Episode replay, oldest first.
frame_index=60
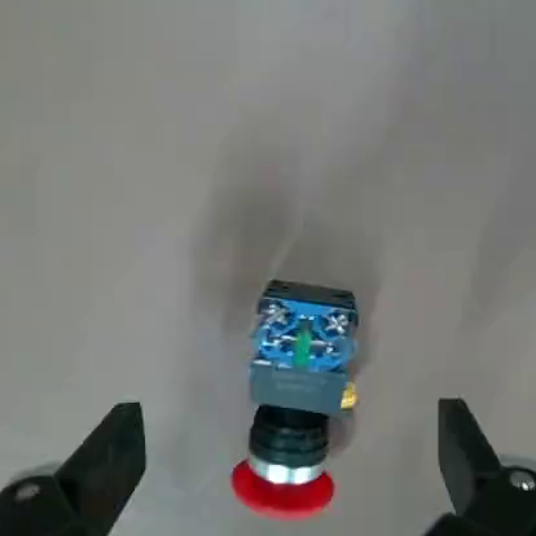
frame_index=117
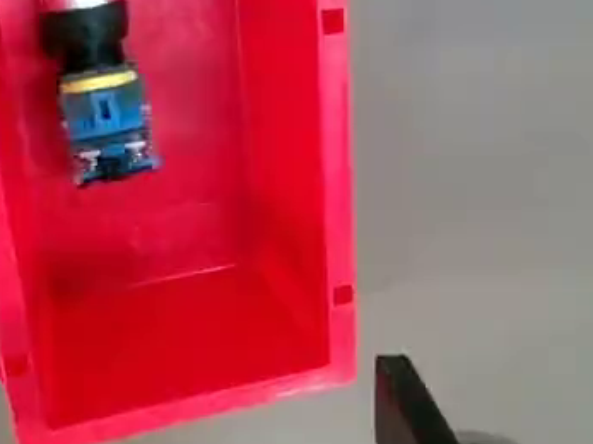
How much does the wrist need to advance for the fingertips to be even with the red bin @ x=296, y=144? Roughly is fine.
65 millimeters

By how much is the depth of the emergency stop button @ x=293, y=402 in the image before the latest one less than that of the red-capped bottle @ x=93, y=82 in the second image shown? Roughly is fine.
45 millimeters

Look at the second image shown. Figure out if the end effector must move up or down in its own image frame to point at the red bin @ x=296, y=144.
up

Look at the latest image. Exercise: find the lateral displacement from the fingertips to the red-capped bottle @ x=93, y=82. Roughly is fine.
35 millimeters to the left

